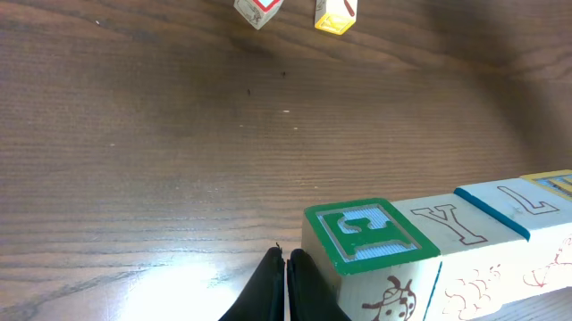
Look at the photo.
How far is the spot at [374, 300] from where the picture was taken? In cm, please.
Answer: 7.5
I want to know how far the spot at [458, 163] is from the spot at [374, 300]. In cm, please.
Answer: 31.2
Tell me how much more distant the spot at [515, 90] is than the spot at [370, 105]. In cm, please.
Answer: 7.2
please estimate depth for the spot at [192, 141]
In cm, please.
Answer: 23.8
